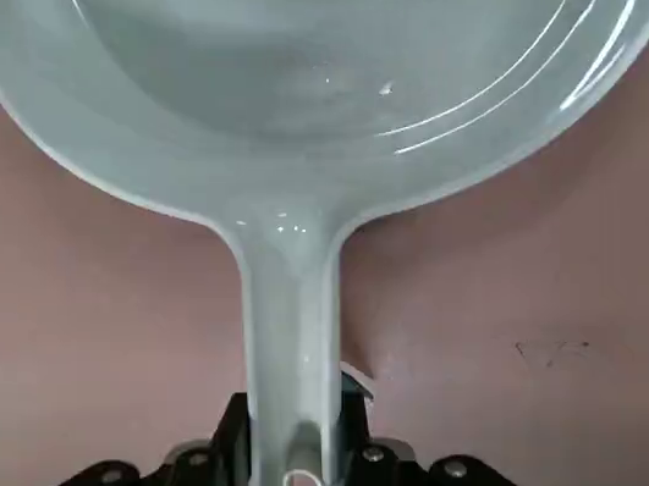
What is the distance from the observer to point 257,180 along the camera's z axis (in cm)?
17.8

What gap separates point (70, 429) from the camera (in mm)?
262

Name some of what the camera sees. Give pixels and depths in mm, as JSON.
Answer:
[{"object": "dustpan", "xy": [325, 49], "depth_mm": 196}]

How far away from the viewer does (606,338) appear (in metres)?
0.210

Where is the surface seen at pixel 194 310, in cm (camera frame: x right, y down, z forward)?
(-6.2, 3.3, 22.8)

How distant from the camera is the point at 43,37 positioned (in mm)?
175

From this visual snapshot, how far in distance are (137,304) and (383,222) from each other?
12.6cm

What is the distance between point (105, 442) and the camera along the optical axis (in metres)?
0.262

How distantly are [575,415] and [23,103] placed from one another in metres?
0.264

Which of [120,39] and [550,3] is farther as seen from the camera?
[120,39]

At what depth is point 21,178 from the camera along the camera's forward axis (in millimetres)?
216

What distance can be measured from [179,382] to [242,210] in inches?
4.95

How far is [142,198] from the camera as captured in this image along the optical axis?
0.154m

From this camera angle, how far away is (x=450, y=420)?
0.233m

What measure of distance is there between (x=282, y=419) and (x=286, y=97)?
0.422ft

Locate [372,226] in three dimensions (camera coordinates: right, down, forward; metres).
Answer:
(0.021, -0.007, 0.205)

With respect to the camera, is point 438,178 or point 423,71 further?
point 423,71

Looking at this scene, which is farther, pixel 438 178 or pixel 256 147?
pixel 256 147
